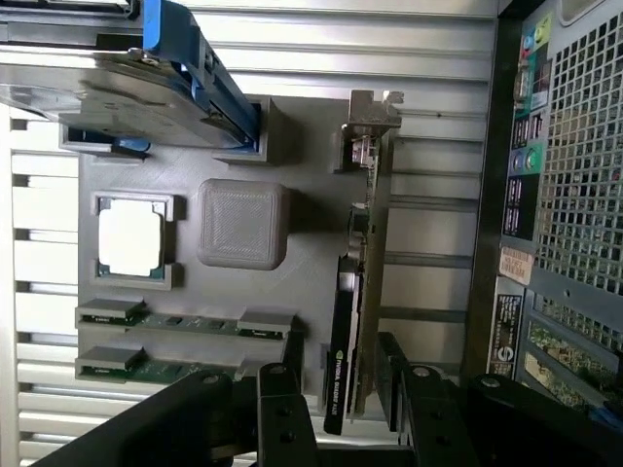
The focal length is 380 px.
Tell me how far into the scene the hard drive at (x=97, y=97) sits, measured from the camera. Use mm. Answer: 150 mm
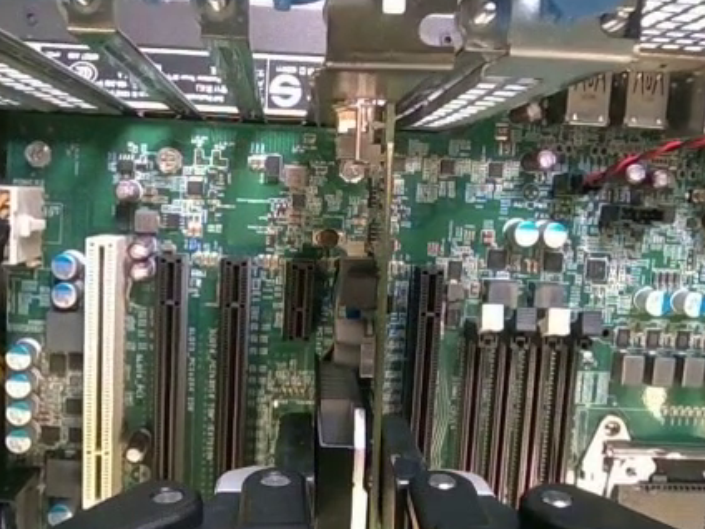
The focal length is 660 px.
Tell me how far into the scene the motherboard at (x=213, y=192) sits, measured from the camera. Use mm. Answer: 208 mm
